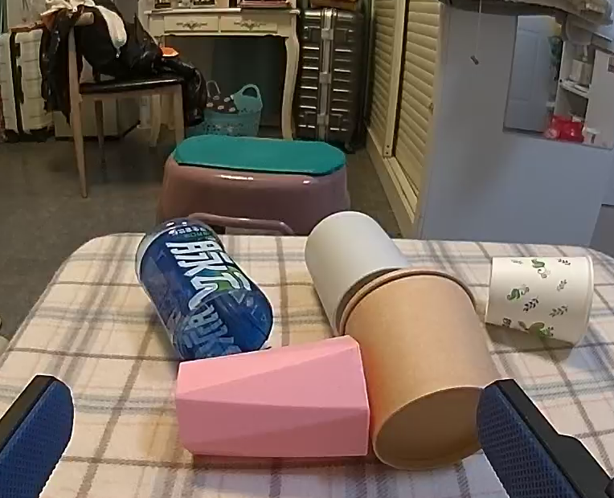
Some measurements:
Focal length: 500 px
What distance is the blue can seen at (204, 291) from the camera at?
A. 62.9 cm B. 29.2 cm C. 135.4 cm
B
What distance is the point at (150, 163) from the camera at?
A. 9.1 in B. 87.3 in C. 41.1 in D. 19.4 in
B
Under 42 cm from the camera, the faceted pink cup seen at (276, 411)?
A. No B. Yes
B
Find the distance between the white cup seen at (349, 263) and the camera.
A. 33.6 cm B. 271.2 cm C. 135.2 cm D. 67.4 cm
A
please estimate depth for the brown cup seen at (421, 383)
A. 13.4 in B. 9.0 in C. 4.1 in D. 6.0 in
B
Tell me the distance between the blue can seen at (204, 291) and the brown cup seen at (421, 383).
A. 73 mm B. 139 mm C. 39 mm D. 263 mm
B
